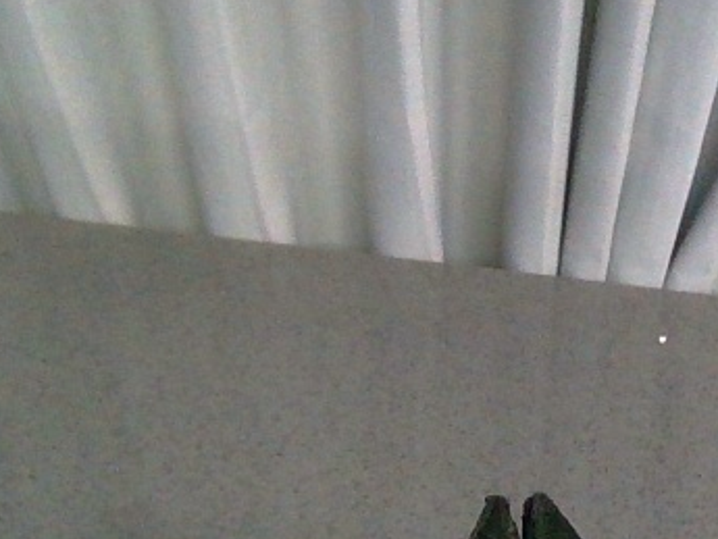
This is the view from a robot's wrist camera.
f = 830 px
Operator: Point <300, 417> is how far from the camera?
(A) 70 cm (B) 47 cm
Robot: (B) 47 cm
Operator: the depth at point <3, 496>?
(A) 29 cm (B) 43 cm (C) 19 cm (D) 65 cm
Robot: (B) 43 cm
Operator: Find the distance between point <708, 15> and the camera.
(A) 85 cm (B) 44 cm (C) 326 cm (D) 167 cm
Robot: (B) 44 cm
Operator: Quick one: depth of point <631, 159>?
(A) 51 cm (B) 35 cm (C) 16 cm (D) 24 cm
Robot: (A) 51 cm
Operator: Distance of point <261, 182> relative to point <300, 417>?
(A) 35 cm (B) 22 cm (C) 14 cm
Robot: (B) 22 cm
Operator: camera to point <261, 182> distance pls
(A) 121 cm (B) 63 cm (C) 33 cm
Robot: (B) 63 cm
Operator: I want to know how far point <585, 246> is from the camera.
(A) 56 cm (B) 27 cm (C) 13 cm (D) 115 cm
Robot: (A) 56 cm
